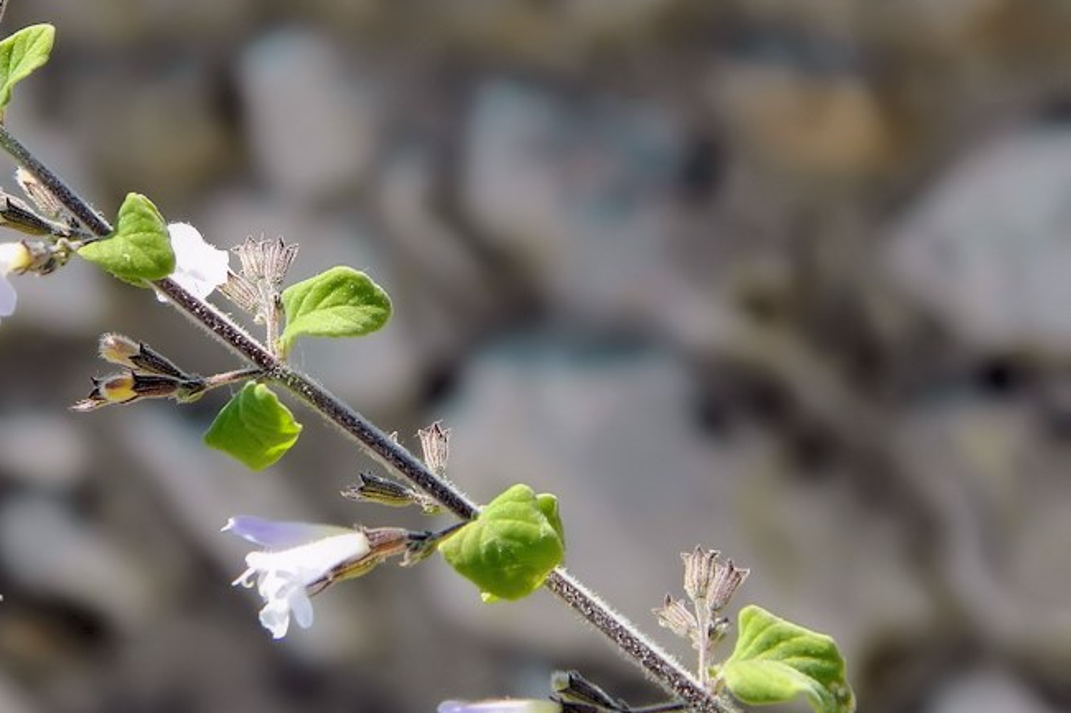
For my lab report, what is the width of the white flower seen at [294, 565]?
Answer:
~0.008 m
